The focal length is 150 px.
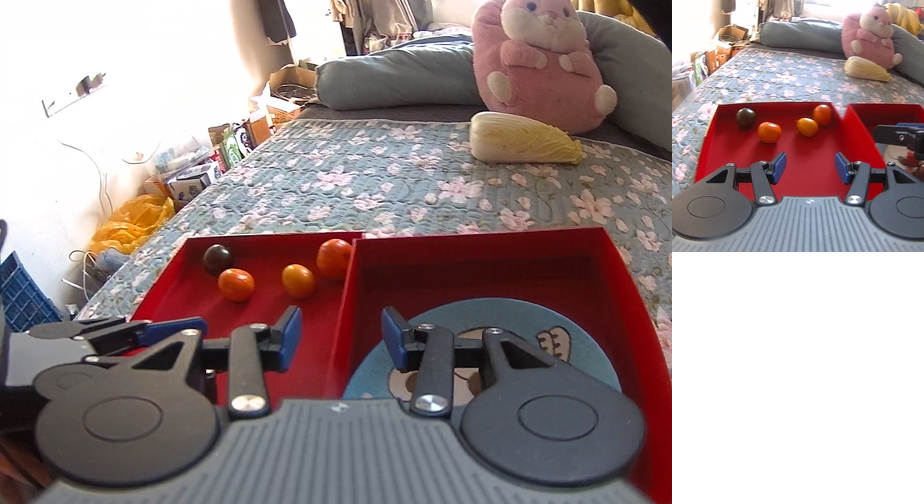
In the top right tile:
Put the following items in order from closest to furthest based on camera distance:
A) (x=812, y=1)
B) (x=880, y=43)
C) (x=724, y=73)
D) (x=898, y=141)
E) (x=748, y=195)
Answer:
(x=898, y=141)
(x=748, y=195)
(x=724, y=73)
(x=880, y=43)
(x=812, y=1)

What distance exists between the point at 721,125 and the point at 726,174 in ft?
0.649

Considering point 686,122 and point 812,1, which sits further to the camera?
point 812,1

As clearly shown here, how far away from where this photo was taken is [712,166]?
0.196 meters

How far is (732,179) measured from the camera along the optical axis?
8.0cm

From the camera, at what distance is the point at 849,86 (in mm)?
446

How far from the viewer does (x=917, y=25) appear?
39.17 inches

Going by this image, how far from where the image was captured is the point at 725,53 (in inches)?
59.93

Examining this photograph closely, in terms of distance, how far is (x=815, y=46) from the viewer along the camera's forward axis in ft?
2.277

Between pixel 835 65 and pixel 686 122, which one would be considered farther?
pixel 835 65

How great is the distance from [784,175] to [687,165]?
0.537 ft

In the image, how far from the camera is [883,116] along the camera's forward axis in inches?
11.23

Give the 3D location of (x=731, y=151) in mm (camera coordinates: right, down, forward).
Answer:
(-109, 42, 224)

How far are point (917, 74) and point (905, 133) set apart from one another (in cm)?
79.4

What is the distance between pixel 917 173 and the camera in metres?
0.192

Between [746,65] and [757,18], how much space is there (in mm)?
1750

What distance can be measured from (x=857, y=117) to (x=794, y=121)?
0.123 m

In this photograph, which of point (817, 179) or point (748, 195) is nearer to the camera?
point (748, 195)

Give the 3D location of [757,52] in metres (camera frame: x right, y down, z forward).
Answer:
(-0.191, -0.331, 0.603)

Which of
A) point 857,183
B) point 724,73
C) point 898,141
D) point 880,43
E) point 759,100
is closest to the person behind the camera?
point 857,183

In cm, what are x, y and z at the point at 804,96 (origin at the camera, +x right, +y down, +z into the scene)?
(1.6, -7.6, 37.7)

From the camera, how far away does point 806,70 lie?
1.653 ft

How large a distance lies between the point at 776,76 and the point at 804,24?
18.04 inches
